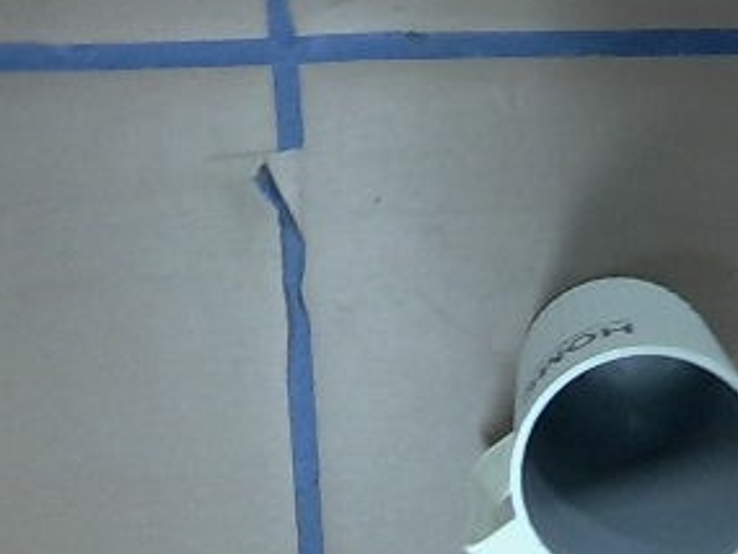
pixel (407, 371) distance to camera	47.0 centimetres.
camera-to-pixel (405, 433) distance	47.7 centimetres.
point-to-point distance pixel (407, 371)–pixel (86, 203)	13.6 centimetres.
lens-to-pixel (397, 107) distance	44.4 centimetres.
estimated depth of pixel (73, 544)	50.3 centimetres.
